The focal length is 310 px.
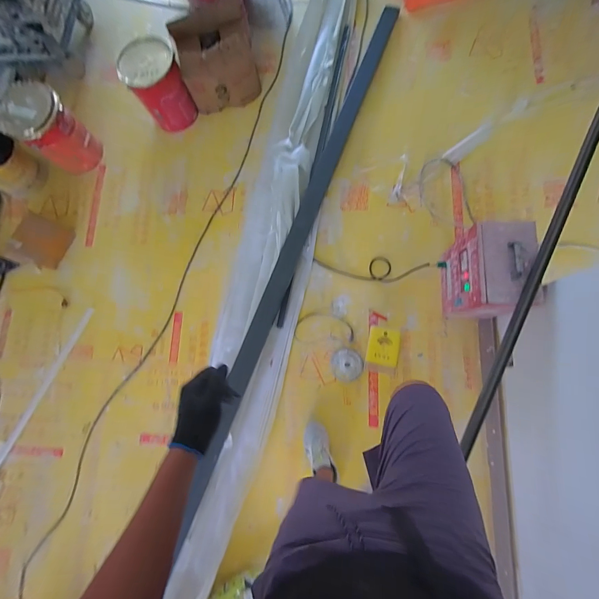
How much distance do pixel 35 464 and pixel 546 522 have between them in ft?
6.946

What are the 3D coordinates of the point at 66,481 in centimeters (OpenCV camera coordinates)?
(-109.5, 85.4, 145.3)

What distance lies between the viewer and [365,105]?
1.579 metres

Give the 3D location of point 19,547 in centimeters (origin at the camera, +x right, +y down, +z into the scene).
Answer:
(-127.1, 112.5, 140.6)

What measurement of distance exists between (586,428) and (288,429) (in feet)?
3.374

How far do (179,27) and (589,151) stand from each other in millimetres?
1754

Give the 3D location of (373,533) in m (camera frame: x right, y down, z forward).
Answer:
(0.122, 0.384, 0.508)

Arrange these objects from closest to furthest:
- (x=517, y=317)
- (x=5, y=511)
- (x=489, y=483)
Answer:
(x=517, y=317), (x=489, y=483), (x=5, y=511)

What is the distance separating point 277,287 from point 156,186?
34.90 inches

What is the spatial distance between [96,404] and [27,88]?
1.472m

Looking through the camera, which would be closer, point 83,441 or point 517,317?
point 517,317

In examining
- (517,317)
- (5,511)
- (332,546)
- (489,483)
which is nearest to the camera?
(332,546)

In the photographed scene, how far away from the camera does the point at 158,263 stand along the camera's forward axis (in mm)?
1623

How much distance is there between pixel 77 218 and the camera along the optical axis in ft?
5.543

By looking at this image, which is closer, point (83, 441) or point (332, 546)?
point (332, 546)

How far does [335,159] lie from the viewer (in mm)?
1560

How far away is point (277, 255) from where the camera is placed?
1.472m

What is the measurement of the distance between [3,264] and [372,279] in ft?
6.363

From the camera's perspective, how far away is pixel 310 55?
1.592m

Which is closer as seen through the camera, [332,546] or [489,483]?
[332,546]

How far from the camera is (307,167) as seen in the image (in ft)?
5.074

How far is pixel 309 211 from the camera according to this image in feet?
4.986

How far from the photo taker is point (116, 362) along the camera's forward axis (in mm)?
1550
